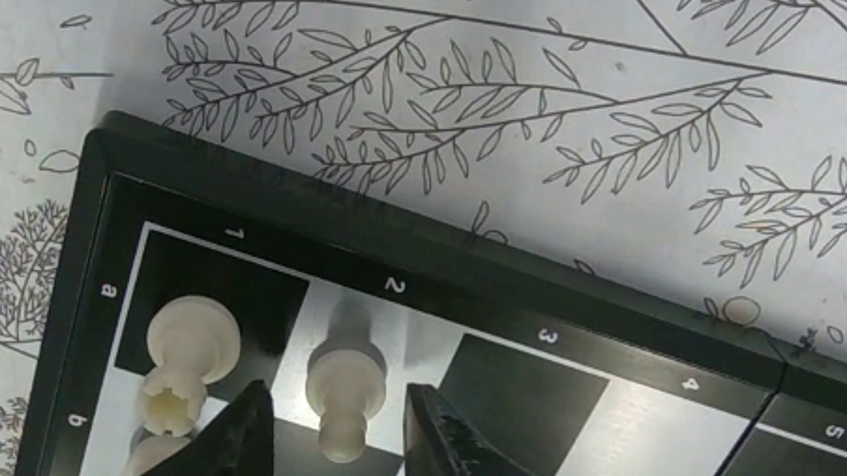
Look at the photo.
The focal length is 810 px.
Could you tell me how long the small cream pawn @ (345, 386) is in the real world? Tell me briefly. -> Lengthwise, the small cream pawn @ (345, 386) comes in at around 0.02 m.
